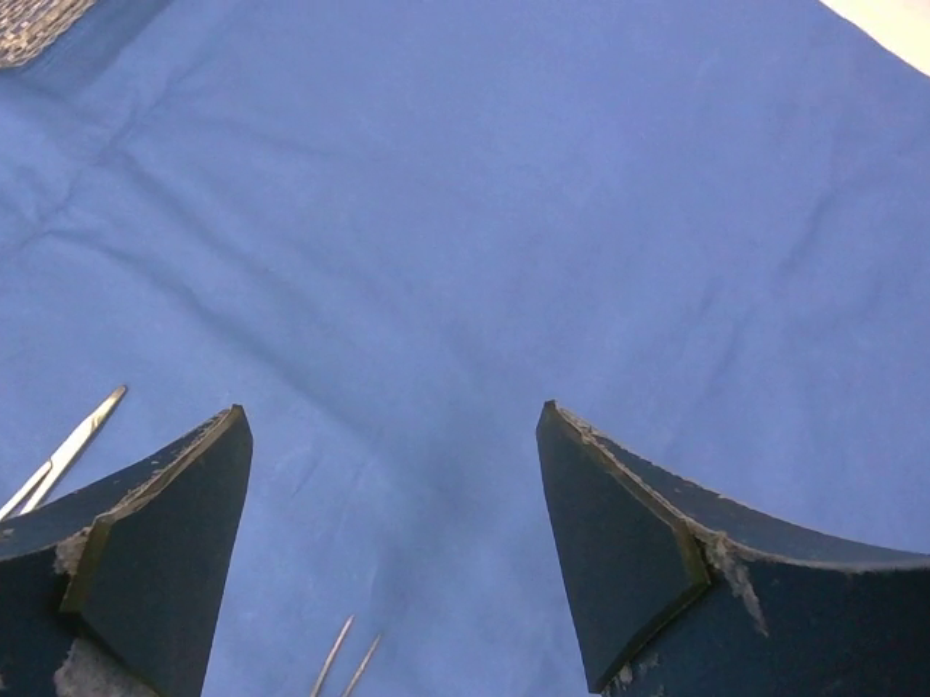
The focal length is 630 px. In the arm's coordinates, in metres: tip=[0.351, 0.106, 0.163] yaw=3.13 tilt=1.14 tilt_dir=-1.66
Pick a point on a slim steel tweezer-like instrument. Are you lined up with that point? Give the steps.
Slim steel tweezer-like instrument: at (45, 478)
Going straight down, the gripper lands at: (341, 463)
Error right in the picture ≈ -0.128 m
Error up in the picture ≈ -0.007 m
Picture right, in the arm's axes = (cos(yaw), sin(yaw)) = (cos(3.13), sin(3.13)) = (-1.000, 0.012)
Picture up, in the arm's axes = (-sin(yaw), cos(yaw)) = (-0.012, -1.000)
Move = error right * picture right + error up * picture up = -0.128 * (-1.000, 0.012) + (-0.007) * (-0.012, -1.000) = (0.128, 0.005) m
Target = tip + move = (0.351, 0.106) + (0.128, 0.005) = (0.479, 0.111) m
Length of the move = sqrt(0.128^2 + 0.005^2) = 0.128 m
Lined up (within 0.02 m)? 0.128 >= 0.02, so no
